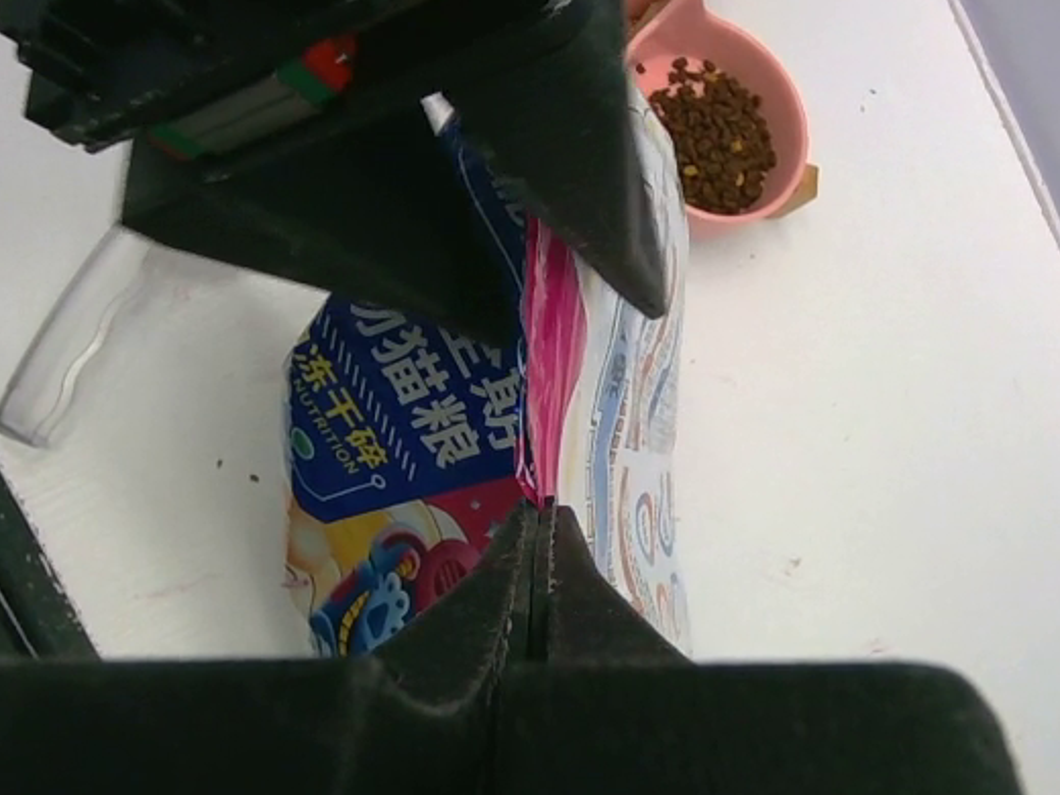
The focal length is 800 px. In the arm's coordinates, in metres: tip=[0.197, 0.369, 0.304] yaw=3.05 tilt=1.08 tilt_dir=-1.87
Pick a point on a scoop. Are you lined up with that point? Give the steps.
Scoop: pixel (72, 361)
Spot straight below the gripper: (441, 536)
Offset right in the picture ≈ -0.138 m
Offset up in the picture ≈ 0.083 m
Picture right, in the arm's axes = (cos(yaw), sin(yaw)) = (cos(3.05), sin(3.05)) = (-0.996, 0.091)
Picture up, in the arm's axes = (-sin(yaw), cos(yaw)) = (-0.091, -0.996)
Move = offset right × picture right + offset up × picture up = -0.138 × (-0.996, 0.091) + 0.083 × (-0.091, -0.996) = (0.130, -0.095) m
New position = tip + move = (0.197, 0.369) + (0.130, -0.095) = (0.327, 0.274) m
Distance to move = √(0.130² + (-0.095)²) = 0.161 m
Lined up (within 0.02 m)? 0.161 ≥ 0.02, so no
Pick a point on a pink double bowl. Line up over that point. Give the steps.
Pink double bowl: pixel (728, 137)
Spot straight below the gripper: (441, 536)
Offset right in the picture ≈ 0.197 m
Offset up in the picture ≈ 0.241 m
Picture right, in the arm's axes = (cos(yaw), sin(yaw)) = (cos(3.05), sin(3.05)) = (-0.996, 0.091)
Picture up, in the arm's axes = (-sin(yaw), cos(yaw)) = (-0.091, -0.996)
Move = offset right × picture right + offset up × picture up = 0.197 × (-0.996, 0.091) + 0.241 × (-0.091, -0.996) = (-0.218, -0.222) m
New position = tip + move = (0.197, 0.369) + (-0.218, -0.222) = (-0.021, 0.147) m
Distance to move = √((-0.218)² + (-0.222)²) = 0.311 m
Already lined up (within 0.02 m)? 0.311 ≥ 0.02, so no
